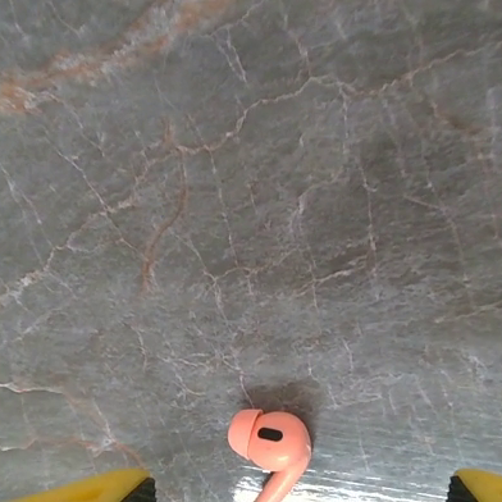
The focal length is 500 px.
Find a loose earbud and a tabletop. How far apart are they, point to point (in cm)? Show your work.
Loose earbud: at (270, 448), depth ≈ 12.6 cm
Tabletop: at (396, 192), depth ≈ 11.9 cm
Difference in the image plane ≈ 7.0 cm
Depth difference = 12.6 - 11.9 = 0.7 cm
Total distance = sqrt(difference in the image plane^2 + depth difference^2) = sqrt(7.0^2 + 0.7^2) = 7.0 cm
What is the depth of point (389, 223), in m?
0.121
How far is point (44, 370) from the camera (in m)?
0.150
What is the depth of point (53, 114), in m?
0.132
